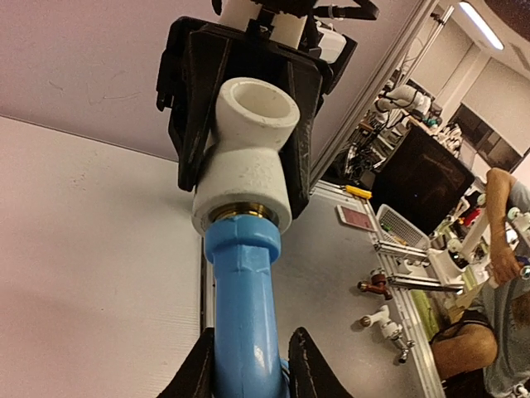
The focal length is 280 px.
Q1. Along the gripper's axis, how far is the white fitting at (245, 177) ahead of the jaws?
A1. The gripper's remaining advance to be level with the white fitting at (245, 177) is 0.024 m.

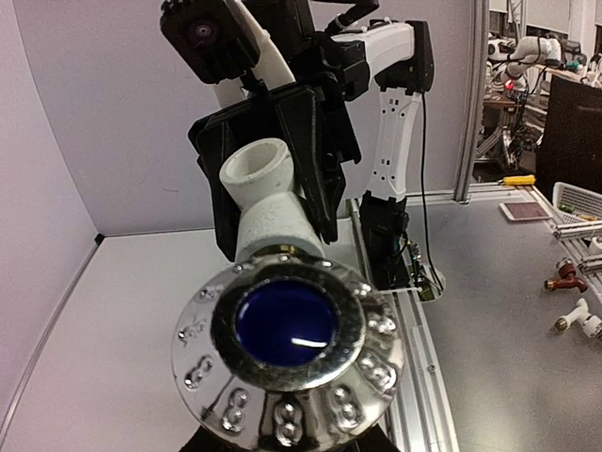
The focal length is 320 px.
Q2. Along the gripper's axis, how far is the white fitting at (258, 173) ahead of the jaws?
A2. The gripper's remaining advance to be level with the white fitting at (258, 173) is 0.064 m.

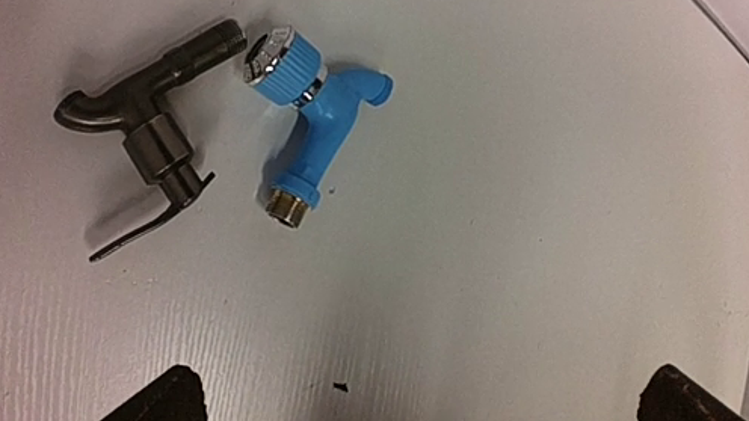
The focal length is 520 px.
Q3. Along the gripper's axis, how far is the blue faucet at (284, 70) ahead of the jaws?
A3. The gripper's remaining advance to be level with the blue faucet at (284, 70) is 0.179 m.

